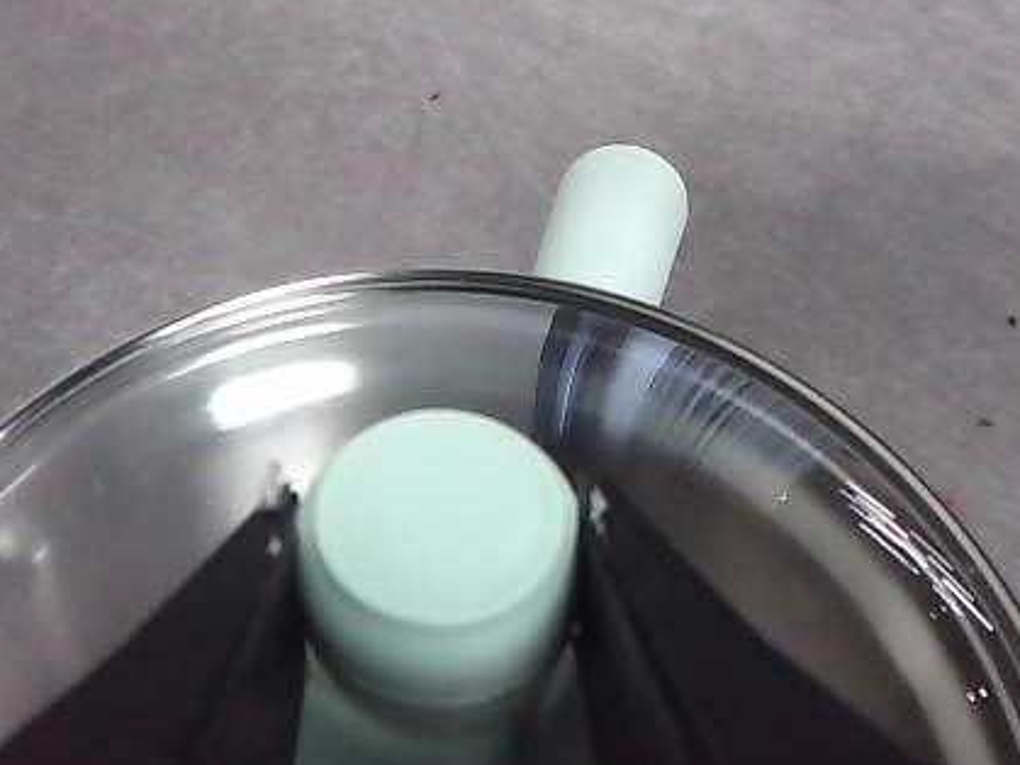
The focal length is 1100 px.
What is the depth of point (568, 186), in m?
0.261
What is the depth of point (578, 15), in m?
0.537
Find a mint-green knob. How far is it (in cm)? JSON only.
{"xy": [439, 525], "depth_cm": 11.1}
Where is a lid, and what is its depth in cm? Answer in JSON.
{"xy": [49, 542], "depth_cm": 16.5}
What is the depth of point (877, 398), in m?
0.366
